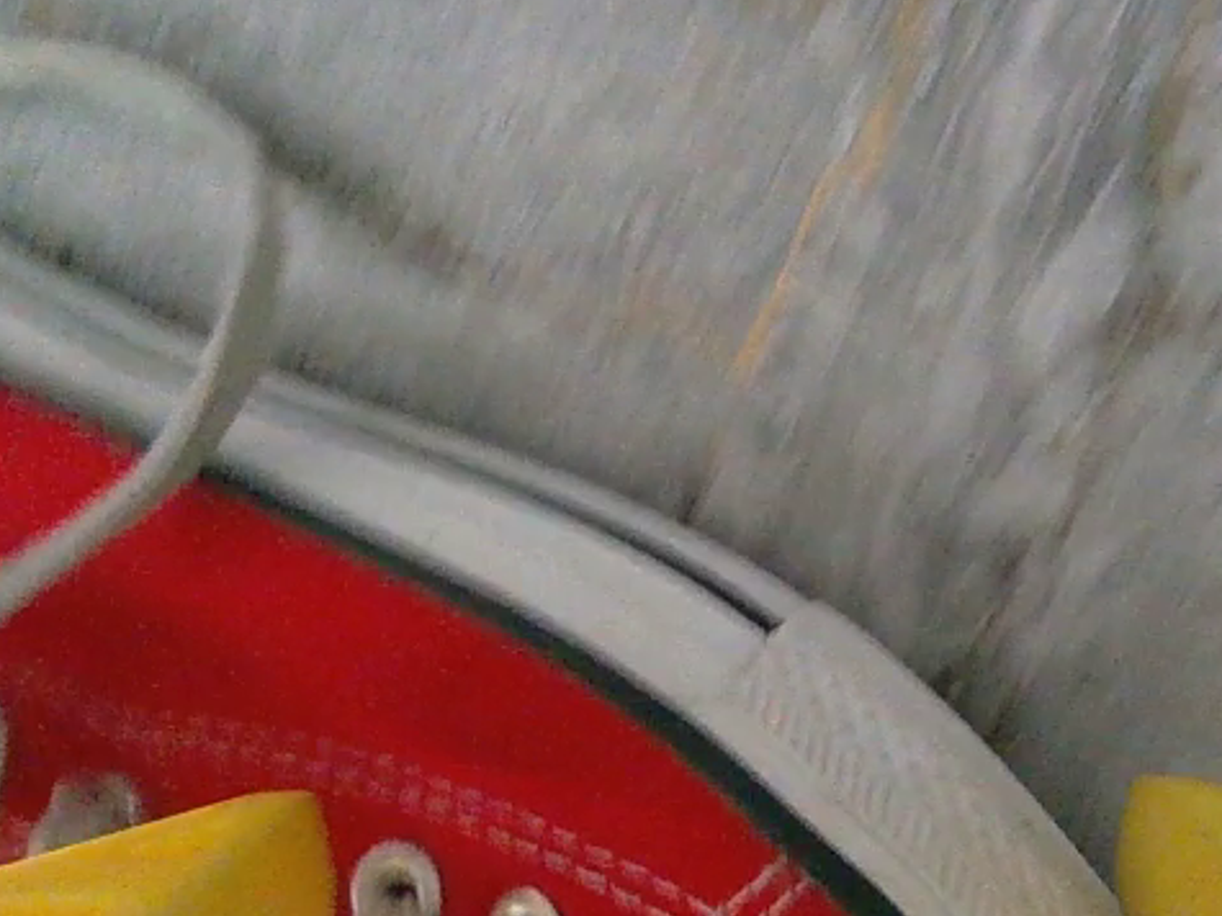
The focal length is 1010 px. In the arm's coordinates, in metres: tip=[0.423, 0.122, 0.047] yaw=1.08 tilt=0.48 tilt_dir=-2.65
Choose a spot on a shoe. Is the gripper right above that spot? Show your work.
Shoe: at (580, 737)
Where the gripper would land: (725, 830)
Offset right in the image ≈ -0.020 m
Offset up in the image ≈ 0.002 m
Image right, in the arm's axes = (cos(yaw), sin(yaw)) = (cos(1.08), sin(1.08)) = (0.471, 0.882)
Image up, in the arm's axes = (-sin(yaw), cos(yaw)) = (-0.882, 0.471)
Move = offset right · image right + offset up · image up = -0.020 · (0.471, 0.882) + 0.002 · (-0.882, 0.471) = (-0.011, -0.017) m
Target = tip + move = (0.423, 0.122) + (-0.011, -0.017) = (0.412, 0.105) m
Distance to move = √((-0.011)² + (-0.017)²) = 0.02025 m
Lined up (within 0.02 m)? 0.02025 ≥ 0.02, so no
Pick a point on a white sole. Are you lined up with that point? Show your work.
White sole: at (865, 755)
Where the gripper would land: (725, 830)
Offset right in the image ≈ 0.012 m
Offset up in the image ≈ 0.007 m
Image right, in the arm's axes = (cos(yaw), sin(yaw)) = (cos(1.08), sin(1.08)) = (0.471, 0.882)
Image up, in the arm's axes = (-sin(yaw), cos(yaw)) = (-0.882, 0.471)
Move = offset right · image right + offset up · image up = 0.012 · (0.471, 0.882) + 0.007 · (-0.882, 0.471) = (-0.001, 0.014) m
Target = tip + move = (0.423, 0.122) + (-0.001, 0.014) = (0.422, 0.136) m
Distance to move = √((-0.001)² + 0.014²) = 0.014 m
Lined up (within 0.02 m)? 0.014 < 0.02, so yes
